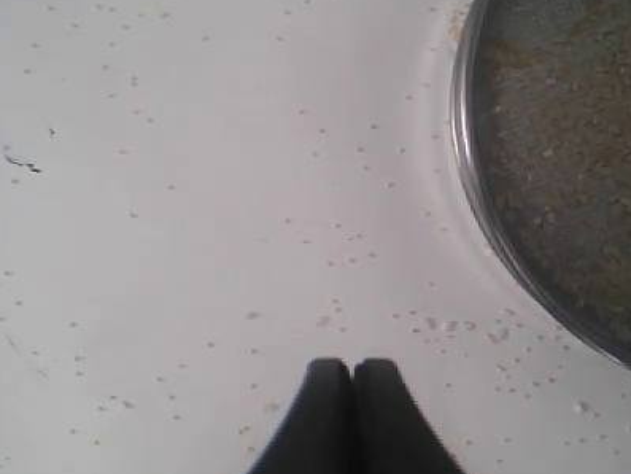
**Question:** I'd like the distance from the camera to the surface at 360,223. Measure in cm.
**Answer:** 31.6 cm

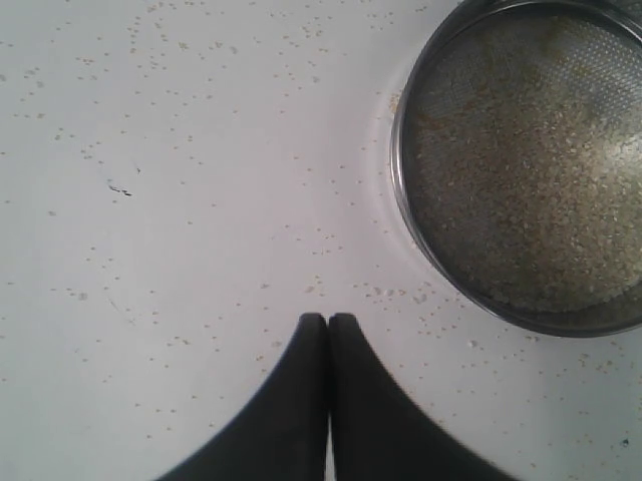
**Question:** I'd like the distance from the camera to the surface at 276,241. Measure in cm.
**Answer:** 31.4 cm

